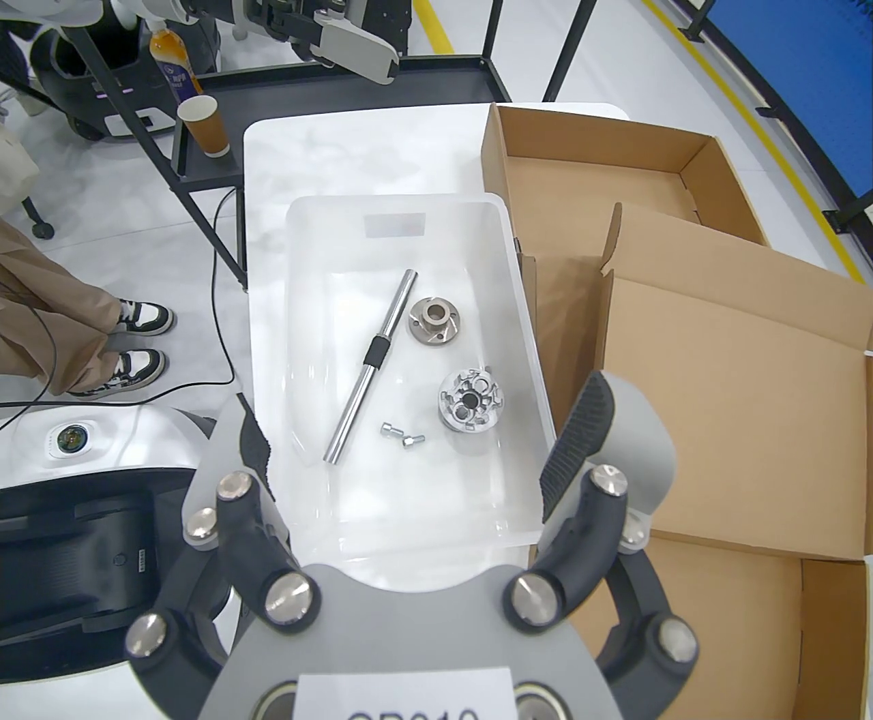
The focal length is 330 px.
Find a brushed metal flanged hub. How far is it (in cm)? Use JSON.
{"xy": [435, 321], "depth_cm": 33.9}
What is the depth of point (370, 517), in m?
0.292
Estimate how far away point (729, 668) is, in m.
0.266
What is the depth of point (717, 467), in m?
0.257
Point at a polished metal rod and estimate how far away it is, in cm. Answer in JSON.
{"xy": [354, 401], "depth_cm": 32.2}
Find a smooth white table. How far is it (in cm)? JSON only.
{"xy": [354, 150], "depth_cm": 45.3}
